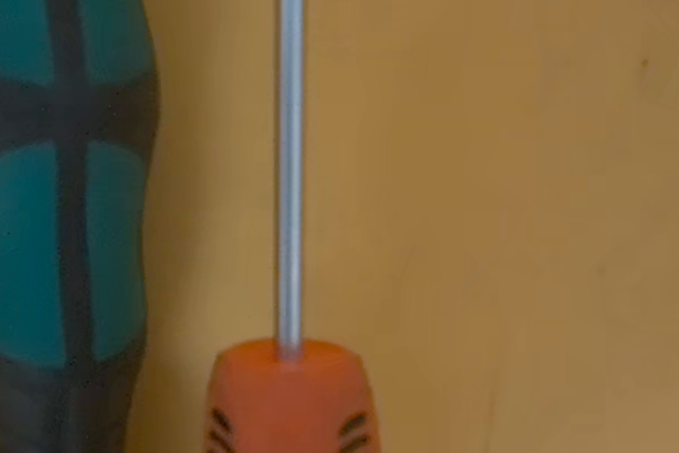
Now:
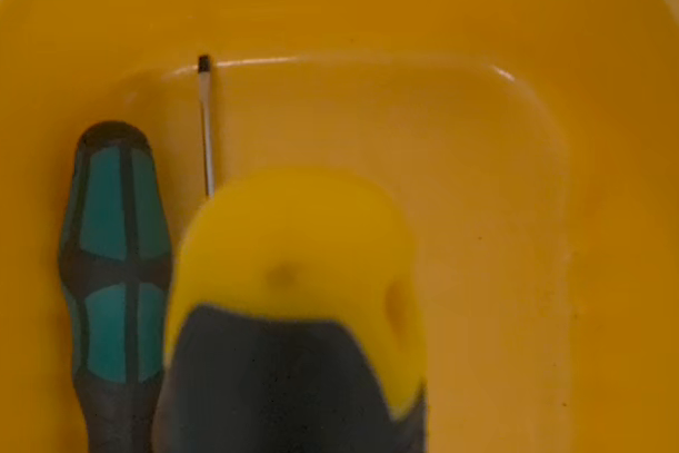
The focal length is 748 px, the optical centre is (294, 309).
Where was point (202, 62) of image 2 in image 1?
out of view
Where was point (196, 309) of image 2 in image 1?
moved
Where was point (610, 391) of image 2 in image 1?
out of view
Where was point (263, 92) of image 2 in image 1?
out of view
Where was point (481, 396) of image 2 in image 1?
out of view
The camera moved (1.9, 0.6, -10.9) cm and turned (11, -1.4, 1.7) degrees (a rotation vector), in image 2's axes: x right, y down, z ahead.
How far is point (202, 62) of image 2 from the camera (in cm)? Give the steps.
In image 1: out of view, so can't triangulate
Depth ≈ 21.3 cm
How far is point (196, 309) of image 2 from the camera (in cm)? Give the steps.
In image 1: it moved, so can't triangulate
Depth ≈ 7.2 cm
